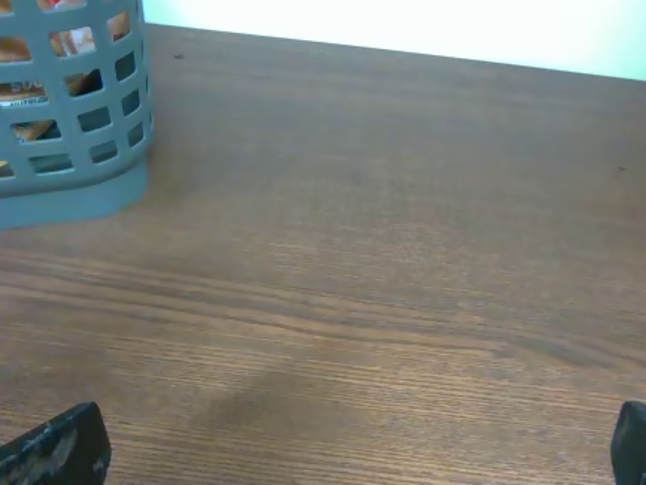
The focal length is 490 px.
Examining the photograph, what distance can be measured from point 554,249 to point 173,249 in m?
0.259

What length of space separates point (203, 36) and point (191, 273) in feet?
1.241

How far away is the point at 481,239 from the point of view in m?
0.334

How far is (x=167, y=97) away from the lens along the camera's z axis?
465 millimetres

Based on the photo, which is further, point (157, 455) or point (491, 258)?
point (491, 258)

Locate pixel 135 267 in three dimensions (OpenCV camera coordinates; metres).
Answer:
(-0.114, 0.016, 0.307)

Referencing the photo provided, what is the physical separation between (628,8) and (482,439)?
51.5cm

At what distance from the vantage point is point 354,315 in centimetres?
28.3

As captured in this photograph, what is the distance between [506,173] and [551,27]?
252 millimetres

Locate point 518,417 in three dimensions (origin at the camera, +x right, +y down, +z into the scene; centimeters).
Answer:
(10.0, 8.9, 23.7)

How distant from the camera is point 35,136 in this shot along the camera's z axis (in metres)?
0.295

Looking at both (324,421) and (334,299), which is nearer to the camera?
(324,421)

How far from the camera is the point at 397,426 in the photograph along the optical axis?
0.767 feet

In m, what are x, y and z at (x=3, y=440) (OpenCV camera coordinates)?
(-0.143, 0.090, 0.229)

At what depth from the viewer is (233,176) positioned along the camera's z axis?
1.242 ft

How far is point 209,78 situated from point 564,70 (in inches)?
16.10

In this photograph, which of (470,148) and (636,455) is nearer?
(636,455)

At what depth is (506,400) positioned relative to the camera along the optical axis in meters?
0.244

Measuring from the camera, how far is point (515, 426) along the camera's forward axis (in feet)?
0.768

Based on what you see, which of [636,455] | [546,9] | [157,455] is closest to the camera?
[636,455]

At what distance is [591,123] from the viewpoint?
18.31 inches

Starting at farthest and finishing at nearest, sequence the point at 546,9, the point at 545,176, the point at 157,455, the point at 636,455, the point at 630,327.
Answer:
the point at 546,9
the point at 545,176
the point at 630,327
the point at 157,455
the point at 636,455

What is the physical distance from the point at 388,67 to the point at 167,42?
0.812 feet
